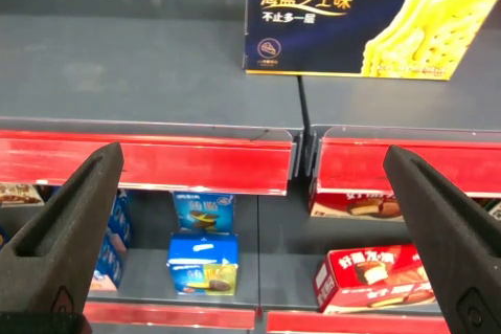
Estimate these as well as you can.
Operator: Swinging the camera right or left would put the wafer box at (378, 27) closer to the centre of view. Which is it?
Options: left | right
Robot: right
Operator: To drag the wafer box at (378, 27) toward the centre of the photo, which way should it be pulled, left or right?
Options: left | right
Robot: left
